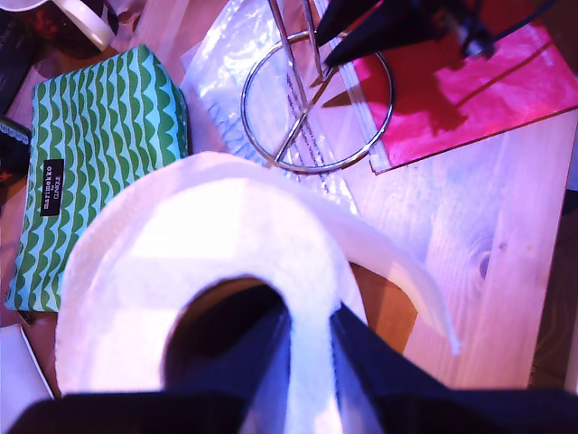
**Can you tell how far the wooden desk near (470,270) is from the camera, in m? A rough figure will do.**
0.31 meters

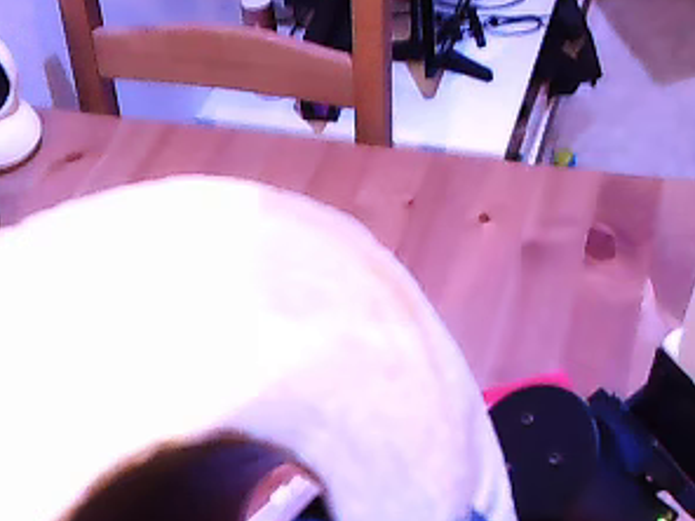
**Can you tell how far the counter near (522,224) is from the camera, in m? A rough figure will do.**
0.82 meters

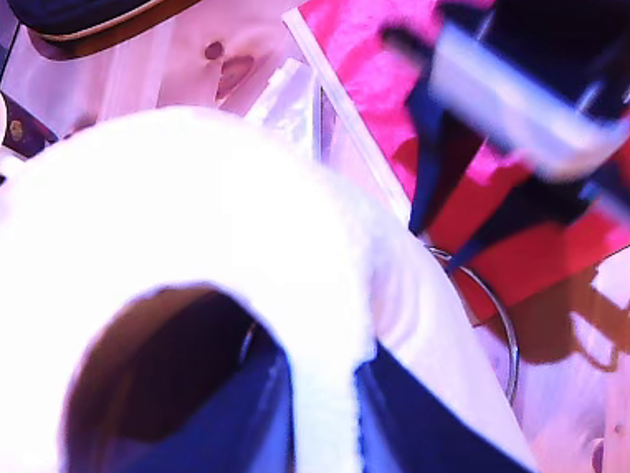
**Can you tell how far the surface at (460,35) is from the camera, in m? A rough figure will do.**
0.27 meters

